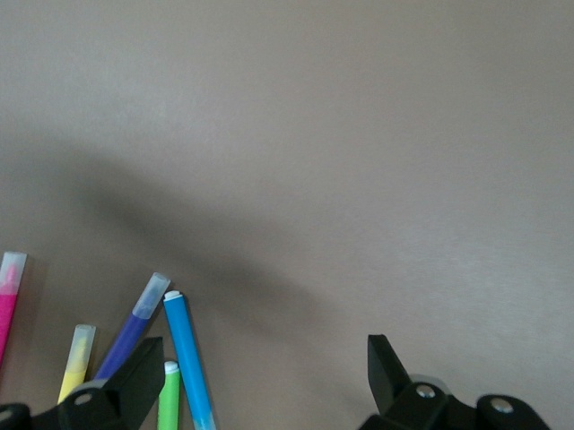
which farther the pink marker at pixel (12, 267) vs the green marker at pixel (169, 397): The pink marker
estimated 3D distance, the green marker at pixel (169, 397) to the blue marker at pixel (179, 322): 5 cm
